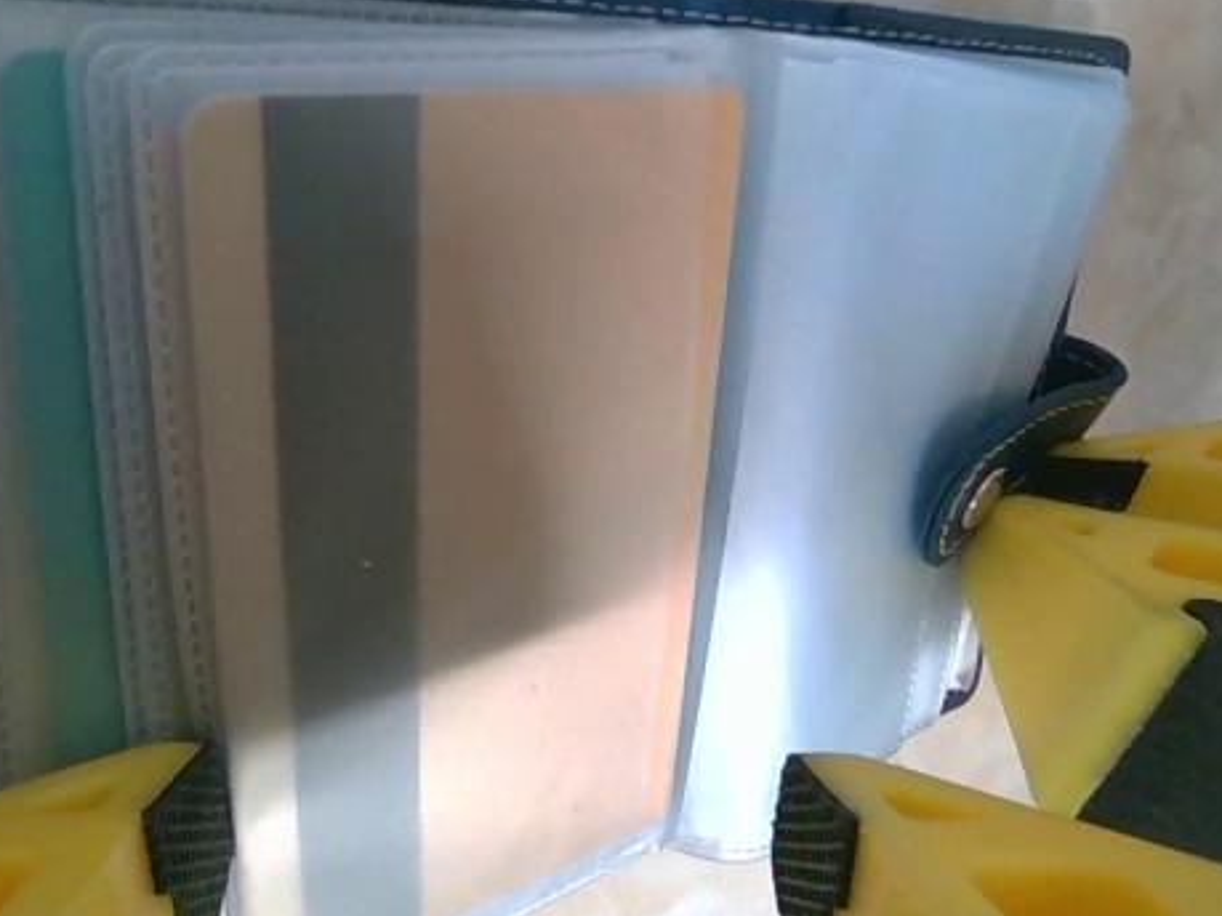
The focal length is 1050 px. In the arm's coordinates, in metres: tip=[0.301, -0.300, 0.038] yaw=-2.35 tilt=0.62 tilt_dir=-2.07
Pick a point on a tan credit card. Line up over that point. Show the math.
Tan credit card: at (541, 461)
Spot straight below the gripper: (443, 742)
Error right in the picture ≈ 0.010 m
Error up in the picture ≈ 0.027 m
Picture right, in the arm's axes = (cos(yaw), sin(yaw)) = (cos(-2.35), sin(-2.35)) = (-0.703, -0.711)
Picture up, in the arm's axes = (-sin(yaw), cos(yaw)) = (0.711, -0.703)
Move = error right × picture right + error up × picture up = 0.010 × (-0.703, -0.711) + 0.027 × (0.711, -0.703) = (0.012, -0.026) m
New position = tip + move = (0.301, -0.300) + (0.012, -0.026) = (0.313, -0.326) m
Length of the move = √(0.012² + (-0.026)²) = 0.029 m
Lined up before moving (within 0.02 m)? 0.029 ≥ 0.02, so no
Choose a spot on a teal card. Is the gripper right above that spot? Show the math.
Teal card: at (49, 435)
Spot straight below the gripper: (443, 742)
Error right in the picture ≈ -0.030 m
Error up in the picture ≈ 0.035 m
Picture right, in the arm's axes = (cos(yaw), sin(yaw)) = (cos(-2.35), sin(-2.35)) = (-0.703, -0.711)
Picture up, in the arm's axes = (-sin(yaw), cos(yaw)) = (0.711, -0.703)
Move = error right × picture right + error up × picture up = -0.030 × (-0.703, -0.711) + 0.035 × (0.711, -0.703) = (0.046, -0.003) m
New position = tip + move = (0.301, -0.300) + (0.046, -0.003) = (0.347, -0.303) m
Length of the move = √(0.046² + (-0.003)²) = 0.046 m
Lined up (within 0.02 m)? 0.046 ≥ 0.02, so no
